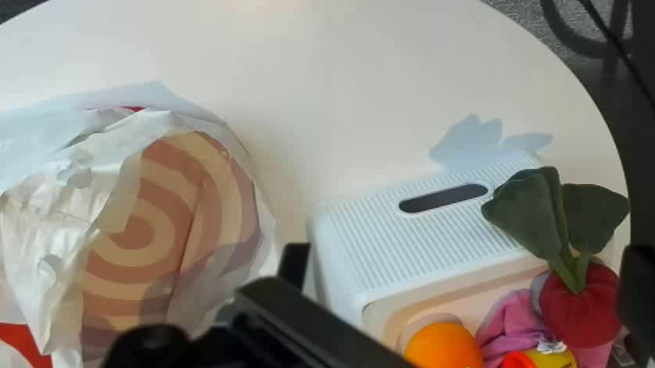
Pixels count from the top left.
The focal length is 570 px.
Query: Does the gap between the lens and the crumpled white plastic bag at x=24, y=244 exceed 1 meter?
Result: No
Query: I'm wondering how far the ribbed white box at x=411, y=239 is from the crumpled white plastic bag at x=24, y=244. I need it in meters. Reply in plain English.
Result: Measured in 3D, the distance from the crumpled white plastic bag at x=24, y=244 to the ribbed white box at x=411, y=239 is 0.338 meters.
Query: does the ribbed white box at x=411, y=239 sit further than 1 meter away from the lens
Result: No
Query: Any idea how far point x=623, y=154 is from point x=78, y=151? I need it in meters. Reply in plain English.
Result: The distance of point x=623, y=154 from point x=78, y=151 is about 1.612 meters.
